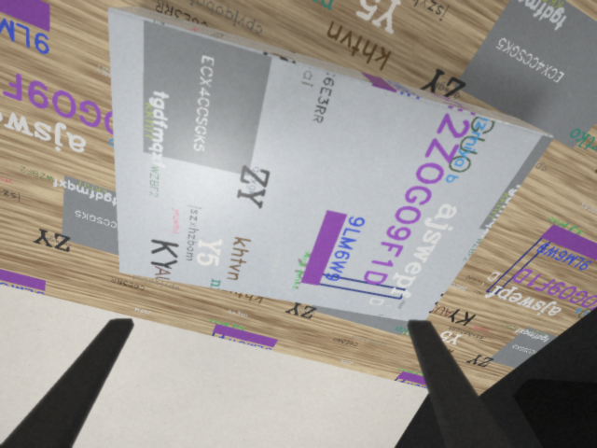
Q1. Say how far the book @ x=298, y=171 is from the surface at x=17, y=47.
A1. 16.3 centimetres

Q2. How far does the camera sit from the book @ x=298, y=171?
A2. 17.9 centimetres

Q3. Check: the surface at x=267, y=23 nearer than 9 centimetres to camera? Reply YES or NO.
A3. NO

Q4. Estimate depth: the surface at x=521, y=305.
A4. 29.4 centimetres

